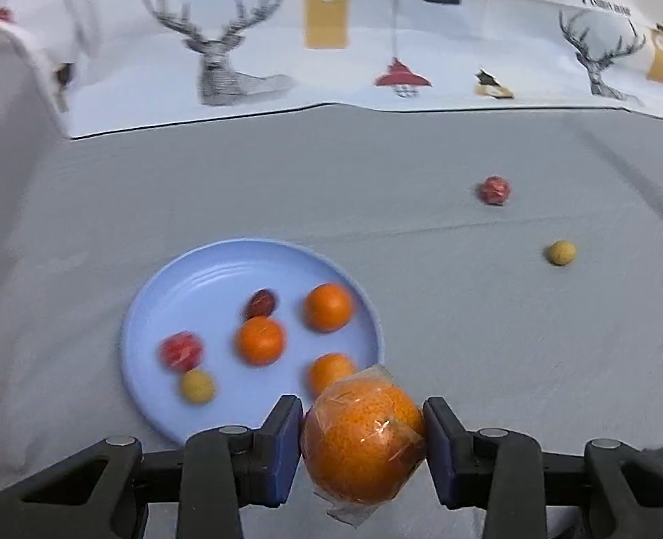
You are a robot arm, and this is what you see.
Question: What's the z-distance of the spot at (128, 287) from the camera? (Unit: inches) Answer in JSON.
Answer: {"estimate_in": 16.6}

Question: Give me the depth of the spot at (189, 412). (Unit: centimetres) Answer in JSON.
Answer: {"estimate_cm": 35.6}

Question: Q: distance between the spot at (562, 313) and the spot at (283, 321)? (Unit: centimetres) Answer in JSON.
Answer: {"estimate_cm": 26.4}

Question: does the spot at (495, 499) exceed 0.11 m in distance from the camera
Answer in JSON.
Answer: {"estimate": false}

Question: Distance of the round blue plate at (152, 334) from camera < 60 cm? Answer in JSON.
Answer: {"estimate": true}

